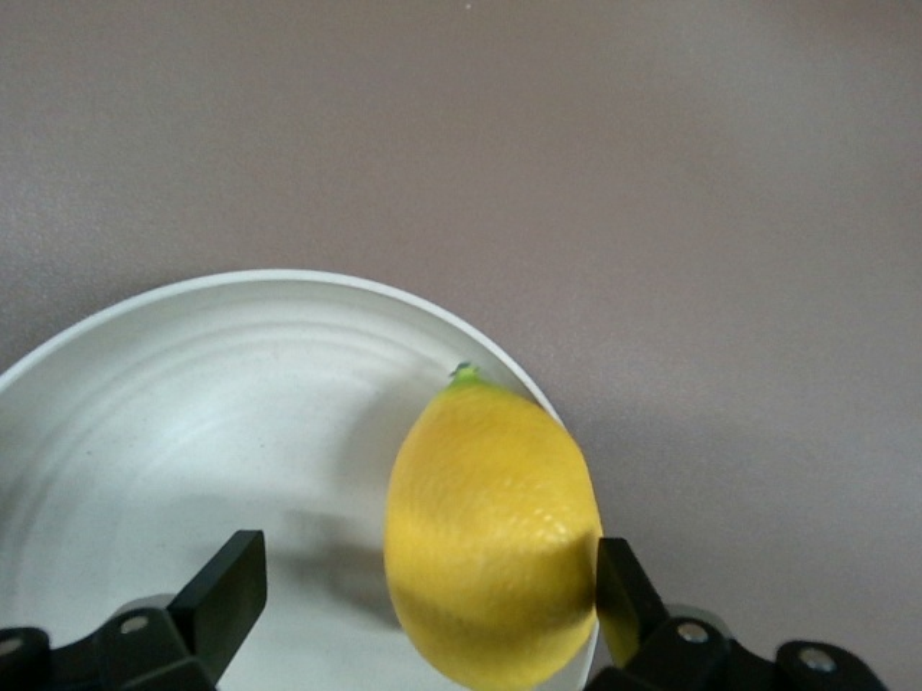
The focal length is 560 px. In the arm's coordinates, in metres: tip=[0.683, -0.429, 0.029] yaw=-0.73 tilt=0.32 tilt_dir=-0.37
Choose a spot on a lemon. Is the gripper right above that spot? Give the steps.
Lemon: at (490, 534)
Spot straight below the gripper: (430, 562)
Error right in the image ≈ 0.007 m
Error up in the image ≈ 0.017 m
Image right, in the arm's axes = (cos(yaw), sin(yaw)) = (cos(-0.73), sin(-0.73)) = (0.745, -0.667)
Image up, in the arm's axes = (-sin(yaw), cos(yaw)) = (0.667, 0.745)
Move = error right × image right + error up × image up = 0.007 × (0.745, -0.667) + 0.017 × (0.667, 0.745) = (0.017, 0.008) m
Target = tip + move = (0.683, -0.429) + (0.017, 0.008) = (0.700, -0.421) m
Length of the move = √(0.017² + 0.008²) = 0.019 m
Lined up (within 0.02 m)? 0.019 < 0.02, so yes
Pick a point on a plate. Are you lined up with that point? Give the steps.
Plate: at (172, 431)
Spot straight below the gripper: (430, 562)
Error right in the image ≈ -0.071 m
Error up in the image ≈ 0.041 m
Image right, in the arm's axes = (cos(yaw), sin(yaw)) = (cos(-0.73), sin(-0.73)) = (0.745, -0.667)
Image up, in the arm's axes = (-sin(yaw), cos(yaw)) = (0.667, 0.745)
Move = error right × image right + error up × image up = -0.071 × (0.745, -0.667) + 0.041 × (0.667, 0.745) = (-0.026, 0.078) m
Target = tip + move = (0.683, -0.429) + (-0.026, 0.078) = (0.657, -0.351) m
Length of the move = √((-0.026)² + 0.078²) = 0.082 m
Lined up (within 0.02 m)? 0.082 ≥ 0.02, so no
